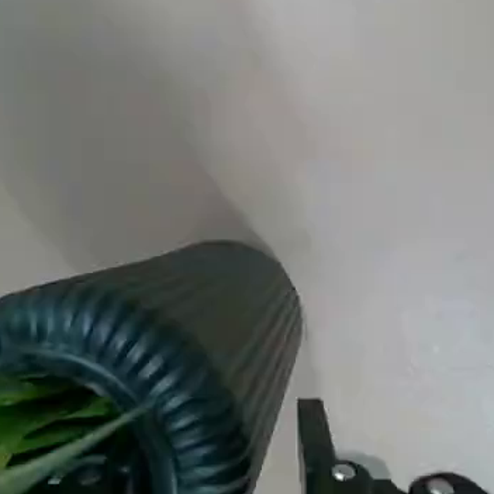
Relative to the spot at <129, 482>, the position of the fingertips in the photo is higher.
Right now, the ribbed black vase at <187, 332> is 0.038 m from the gripper tips.
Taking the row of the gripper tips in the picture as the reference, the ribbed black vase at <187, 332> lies above it.
